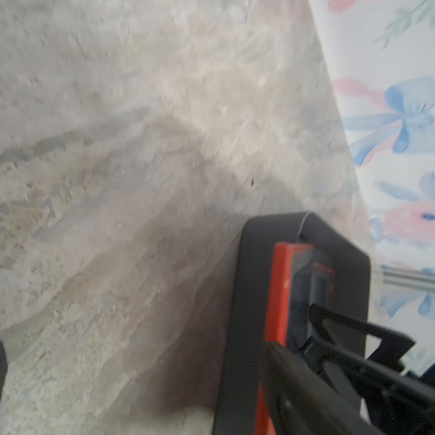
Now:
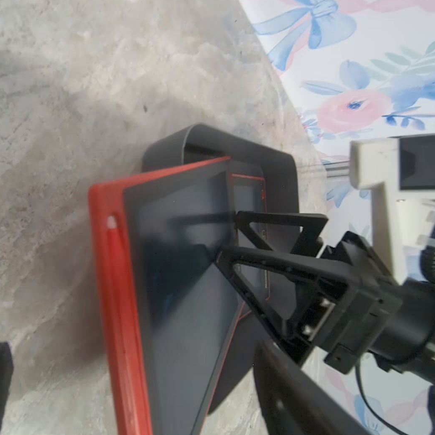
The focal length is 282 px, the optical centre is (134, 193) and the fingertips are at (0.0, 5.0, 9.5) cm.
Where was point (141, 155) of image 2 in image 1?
[242, 225]
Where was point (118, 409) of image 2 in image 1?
out of view
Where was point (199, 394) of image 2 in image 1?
out of view
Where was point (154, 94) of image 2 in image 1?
[261, 170]
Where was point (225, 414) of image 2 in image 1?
out of view
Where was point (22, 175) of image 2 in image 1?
[158, 225]
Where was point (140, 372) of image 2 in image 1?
out of view
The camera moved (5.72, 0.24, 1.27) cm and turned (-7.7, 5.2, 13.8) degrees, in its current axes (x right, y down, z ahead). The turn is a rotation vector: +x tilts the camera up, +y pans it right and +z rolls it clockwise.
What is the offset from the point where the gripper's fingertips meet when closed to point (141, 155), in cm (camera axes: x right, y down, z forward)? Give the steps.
Match in image 1: (242, 225)
Lens distortion: small
Without the rotation = (242, 225) rotated by (7.7, -5.2, -13.8) degrees = (214, 164)
Shift in x = 214 - 141 = 73 px
Pixels from centre = 214 - 134 = 80 px
Depth = (focal length * move right - pixels from centre * move ahead) / shift = (282 * 5.72 - 80 * 1.27) / 73 = (1613.04 - 101.6) / 73 = 1511.44 / 73 = 20.7 cm
Right of the camera ~ 0.5 cm
Down from the camera ~ -2.6 cm
Offset = (right, down, depth) - fingertips = (0.5, -2.6, 20.7) - (0.0, 5.0, 9.5) = (0.5, -7.6, 11.2) cm
Is that point where the fingertips would close? no
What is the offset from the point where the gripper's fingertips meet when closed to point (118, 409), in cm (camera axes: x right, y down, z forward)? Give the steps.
Match in image 1: out of view, so can't triangulate
Depth ~ 9.6 cm
Right of the camera ~ -0.5 cm
Down from the camera ~ 6.9 cm
Offset = (right, down, depth) - fingertips = (-0.5, 6.9, 9.6) - (0.0, 5.0, 9.5) = (-0.5, 1.9, 0.1) cm
Is that point where the fingertips would close? maybe
